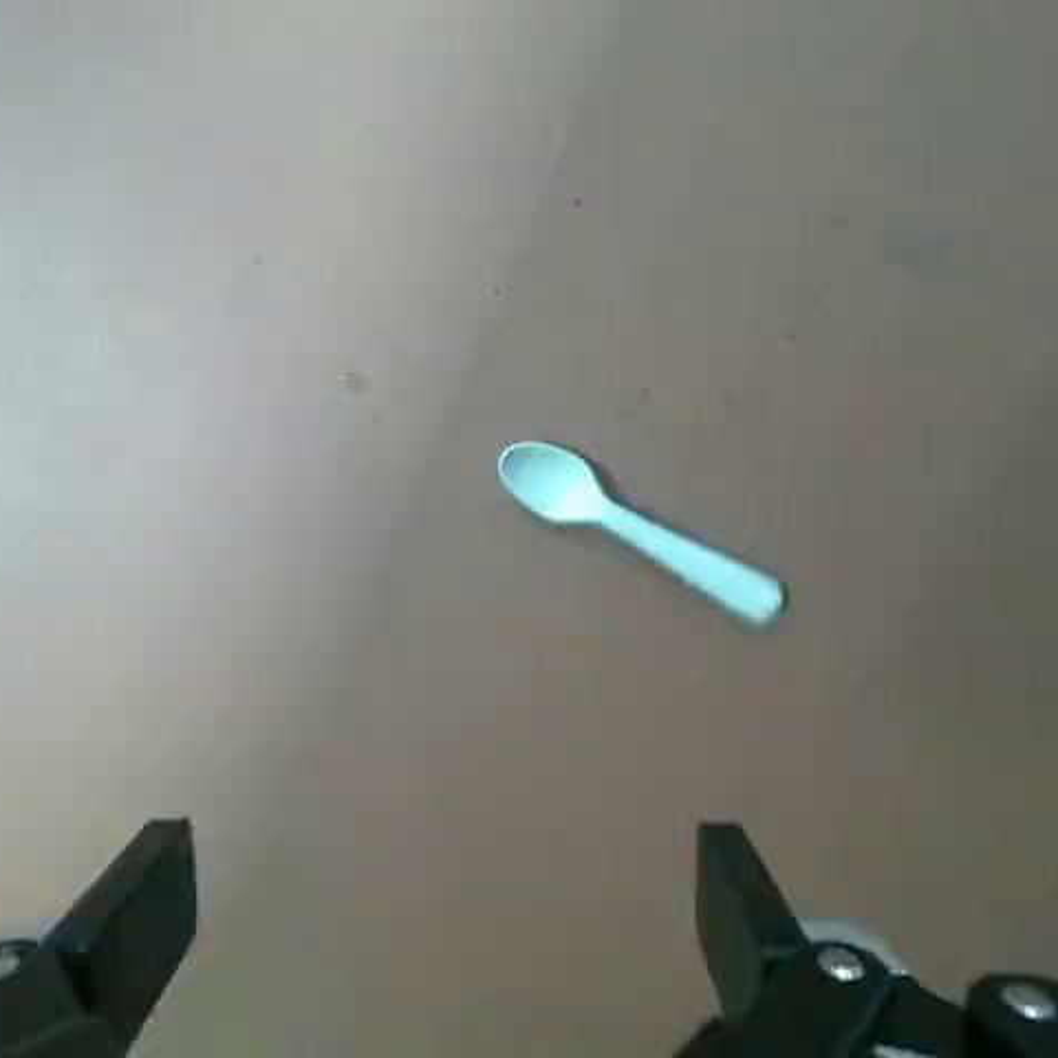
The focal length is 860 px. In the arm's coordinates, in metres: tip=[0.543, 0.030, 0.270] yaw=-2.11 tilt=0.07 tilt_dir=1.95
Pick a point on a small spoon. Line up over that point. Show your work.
Small spoon: at (640, 530)
Spot straight below the gripper: (505, 554)
Gap right in the picture ≈ 0.064 m
Gap up in the picture ≈ 0.013 m
Picture right, in the arm's axes = (cos(yaw), sin(yaw)) = (cos(-2.11), sin(-2.11)) = (-0.513, -0.858)
Picture up, in the arm's axes = (-sin(yaw), cos(yaw)) = (0.858, -0.513)
Move = gap right × picture right + gap up × picture up = 0.064 × (-0.513, -0.858) + 0.013 × (0.858, -0.513) = (-0.022, -0.062) m
Goal = tip + move = (0.543, 0.030) + (-0.022, -0.062) = (0.521, -0.032) m
Distance to move = √((-0.022)² + (-0.062)²) = 0.066 m
Lined up to begin with (within 0.02 m)? 0.066 ≥ 0.02, so no
